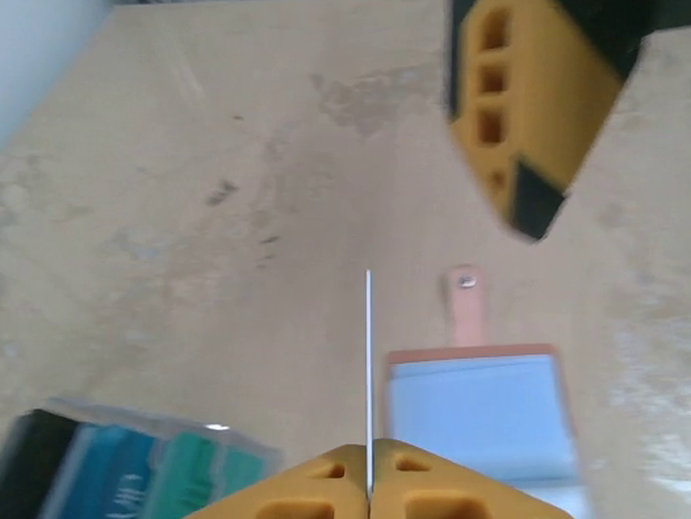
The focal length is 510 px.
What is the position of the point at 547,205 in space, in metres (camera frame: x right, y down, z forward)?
(0.056, -0.015, 0.142)

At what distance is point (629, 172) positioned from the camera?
386mm

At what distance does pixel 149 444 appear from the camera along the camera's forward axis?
27.2 cm

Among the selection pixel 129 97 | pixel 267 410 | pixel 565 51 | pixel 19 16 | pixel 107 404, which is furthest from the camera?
pixel 19 16

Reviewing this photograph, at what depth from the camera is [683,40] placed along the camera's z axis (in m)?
0.47

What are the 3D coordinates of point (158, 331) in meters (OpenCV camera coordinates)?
(-0.134, 0.052, 0.371)

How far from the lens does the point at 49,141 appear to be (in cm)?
53.2

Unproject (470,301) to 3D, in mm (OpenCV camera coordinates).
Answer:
(84, 28, 341)

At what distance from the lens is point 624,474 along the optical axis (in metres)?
0.27

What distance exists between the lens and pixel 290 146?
0.47 m

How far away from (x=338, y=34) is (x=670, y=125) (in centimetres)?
34.1

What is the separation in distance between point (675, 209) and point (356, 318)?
0.797ft

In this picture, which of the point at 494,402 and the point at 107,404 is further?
the point at 107,404

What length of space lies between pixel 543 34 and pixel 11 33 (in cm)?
68.2

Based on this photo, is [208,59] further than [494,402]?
Yes

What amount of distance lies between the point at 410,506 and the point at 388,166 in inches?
14.98

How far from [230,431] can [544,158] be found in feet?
0.76

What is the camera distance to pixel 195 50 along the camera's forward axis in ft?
1.94

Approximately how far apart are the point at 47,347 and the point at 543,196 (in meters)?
0.37

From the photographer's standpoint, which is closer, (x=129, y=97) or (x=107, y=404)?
(x=107, y=404)

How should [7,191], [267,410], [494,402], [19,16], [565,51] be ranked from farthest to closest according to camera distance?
[19,16] → [7,191] → [267,410] → [494,402] → [565,51]

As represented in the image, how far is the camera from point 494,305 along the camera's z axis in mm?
338

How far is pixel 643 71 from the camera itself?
0.45 metres
